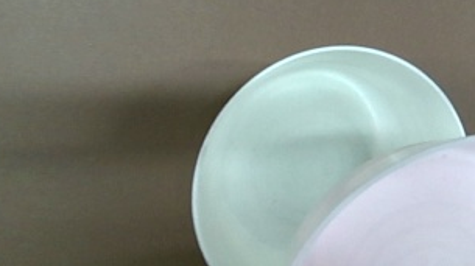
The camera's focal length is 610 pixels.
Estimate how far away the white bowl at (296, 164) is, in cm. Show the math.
Real size ≈ 12.2 cm
Edge pixels: (201, 249), (406, 61)
Size in pixels = √((406 - 201)² + (249 - 61)²) = 278 px
Distance = focal length × real size / size in pixels = 610 × 12.2 / 278 = 26.8 cm
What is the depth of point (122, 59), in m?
0.26
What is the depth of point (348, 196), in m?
0.15
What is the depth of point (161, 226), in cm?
27.8
